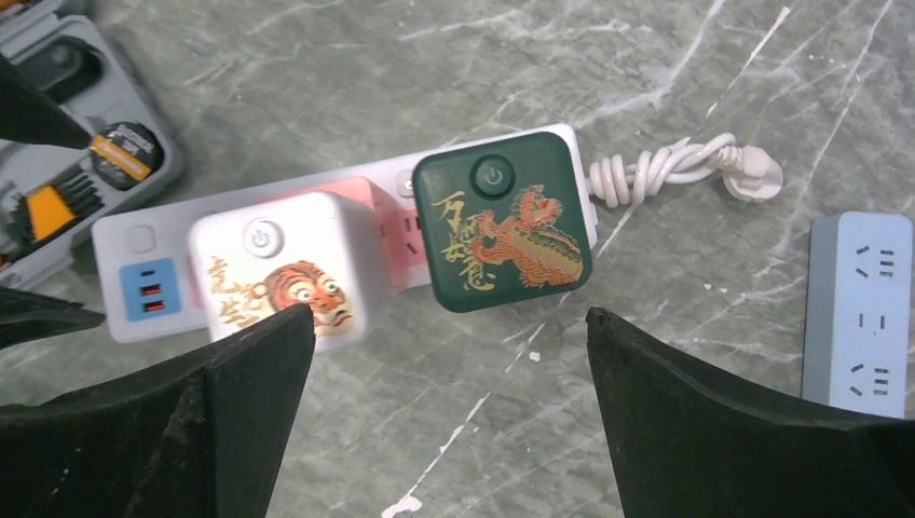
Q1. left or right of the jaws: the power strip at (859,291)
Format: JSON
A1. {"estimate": "right"}

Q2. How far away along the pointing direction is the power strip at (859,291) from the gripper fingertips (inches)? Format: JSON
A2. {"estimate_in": 3.2}

